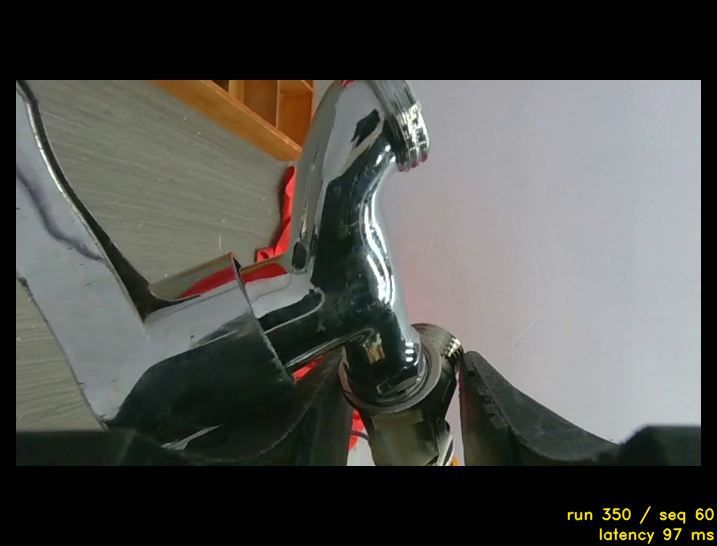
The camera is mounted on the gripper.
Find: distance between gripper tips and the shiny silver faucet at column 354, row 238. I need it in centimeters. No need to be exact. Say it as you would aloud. six centimetres
